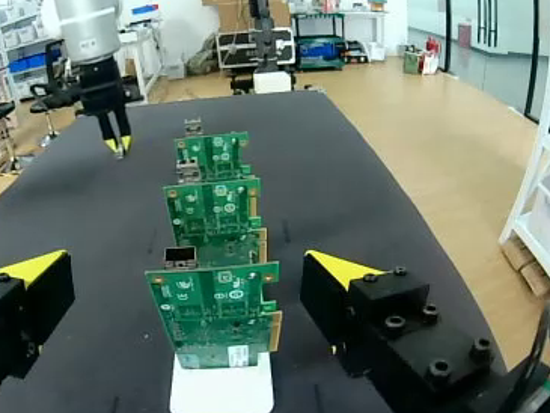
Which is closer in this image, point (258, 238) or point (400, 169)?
point (258, 238)

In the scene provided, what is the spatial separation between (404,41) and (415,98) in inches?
79.55

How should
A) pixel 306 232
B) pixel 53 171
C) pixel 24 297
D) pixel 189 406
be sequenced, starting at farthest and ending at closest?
pixel 53 171 > pixel 306 232 > pixel 189 406 > pixel 24 297

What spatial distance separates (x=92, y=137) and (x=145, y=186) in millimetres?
279

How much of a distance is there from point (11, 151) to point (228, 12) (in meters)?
2.81

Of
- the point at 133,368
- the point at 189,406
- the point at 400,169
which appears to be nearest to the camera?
the point at 189,406

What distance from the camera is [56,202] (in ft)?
1.39

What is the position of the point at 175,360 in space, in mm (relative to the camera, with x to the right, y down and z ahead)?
(-76, 138, 244)

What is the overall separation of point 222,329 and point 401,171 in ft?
6.16

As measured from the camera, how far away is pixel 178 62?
147.18 inches

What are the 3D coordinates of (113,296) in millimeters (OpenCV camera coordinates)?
(-163, 102, 299)

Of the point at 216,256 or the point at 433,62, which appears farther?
the point at 433,62

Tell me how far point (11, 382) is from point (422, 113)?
2960 millimetres

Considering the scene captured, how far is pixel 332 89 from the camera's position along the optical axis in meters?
3.04

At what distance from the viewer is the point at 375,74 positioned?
11.383ft

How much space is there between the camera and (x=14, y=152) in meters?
2.07

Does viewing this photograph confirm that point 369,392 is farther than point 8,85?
No

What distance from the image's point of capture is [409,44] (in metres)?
4.15

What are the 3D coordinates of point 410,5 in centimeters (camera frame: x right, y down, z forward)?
(224.8, -279.4, 379.3)

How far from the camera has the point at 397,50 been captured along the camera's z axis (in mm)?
4187

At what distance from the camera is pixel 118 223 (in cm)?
39.5

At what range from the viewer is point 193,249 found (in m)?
0.15
